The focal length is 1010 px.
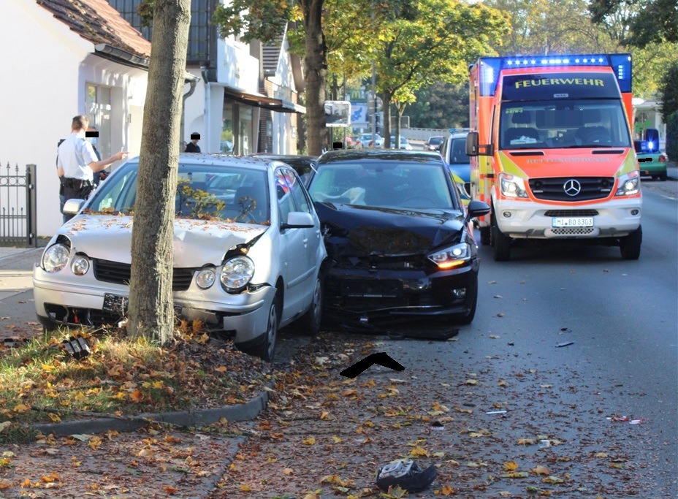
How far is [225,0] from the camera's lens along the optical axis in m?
29.5

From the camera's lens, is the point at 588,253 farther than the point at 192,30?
No

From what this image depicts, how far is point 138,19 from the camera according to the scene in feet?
94.3

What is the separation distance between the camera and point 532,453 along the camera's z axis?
5.96 metres

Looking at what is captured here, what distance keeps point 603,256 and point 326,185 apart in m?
6.49

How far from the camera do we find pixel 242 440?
20.0 feet

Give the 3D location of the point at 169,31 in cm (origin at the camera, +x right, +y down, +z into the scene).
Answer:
(-120, -154, 711)

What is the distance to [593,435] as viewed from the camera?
6.36 metres

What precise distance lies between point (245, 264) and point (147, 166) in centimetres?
113

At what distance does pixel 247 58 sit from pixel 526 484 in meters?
29.2

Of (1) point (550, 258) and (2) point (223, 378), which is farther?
(1) point (550, 258)

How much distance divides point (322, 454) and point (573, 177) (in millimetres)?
9924

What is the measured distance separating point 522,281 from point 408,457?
8084mm

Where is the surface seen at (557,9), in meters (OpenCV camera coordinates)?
(15.17, -16.66, 69.94)

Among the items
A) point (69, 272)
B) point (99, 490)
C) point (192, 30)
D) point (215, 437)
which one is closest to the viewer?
point (99, 490)

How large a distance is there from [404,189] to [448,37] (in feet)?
122

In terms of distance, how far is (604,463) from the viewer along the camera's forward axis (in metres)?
5.76

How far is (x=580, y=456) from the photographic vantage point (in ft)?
19.3

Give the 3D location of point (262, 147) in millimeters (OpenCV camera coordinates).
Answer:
(-3108, -4163, 40938)

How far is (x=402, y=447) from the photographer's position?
6.04 m

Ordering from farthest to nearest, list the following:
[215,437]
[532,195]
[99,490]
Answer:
[532,195]
[215,437]
[99,490]

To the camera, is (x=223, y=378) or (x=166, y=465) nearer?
(x=166, y=465)

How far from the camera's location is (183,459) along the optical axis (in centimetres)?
555
